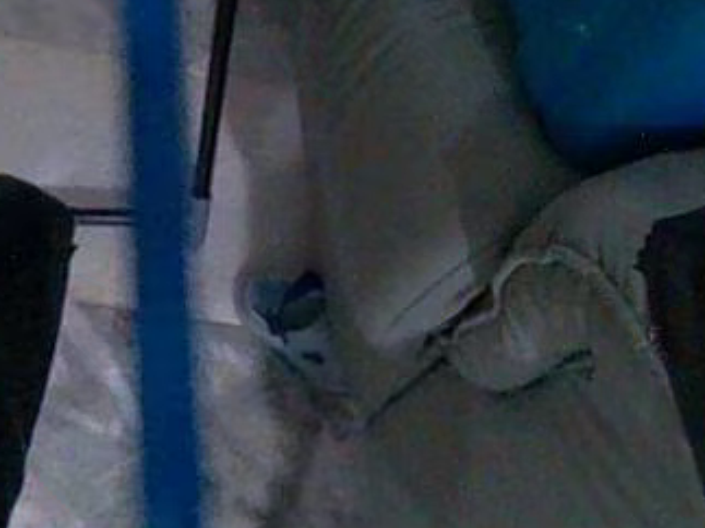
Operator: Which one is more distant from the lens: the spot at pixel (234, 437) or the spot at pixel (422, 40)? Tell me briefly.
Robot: The spot at pixel (234, 437) is the more distant one.
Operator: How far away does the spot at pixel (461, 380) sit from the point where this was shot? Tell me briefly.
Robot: Its depth is about 56.9 cm.
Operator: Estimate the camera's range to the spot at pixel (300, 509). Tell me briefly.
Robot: Somewhere near 79.3 cm.
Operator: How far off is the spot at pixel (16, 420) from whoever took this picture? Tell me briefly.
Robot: It's about 8.1 cm away.
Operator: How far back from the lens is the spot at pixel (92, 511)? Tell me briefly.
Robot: Approximately 74.2 cm.
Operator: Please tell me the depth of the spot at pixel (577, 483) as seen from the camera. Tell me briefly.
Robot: 46.5 cm from the camera.
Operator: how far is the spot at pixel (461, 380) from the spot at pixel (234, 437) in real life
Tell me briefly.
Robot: That's roughly 30.1 cm.
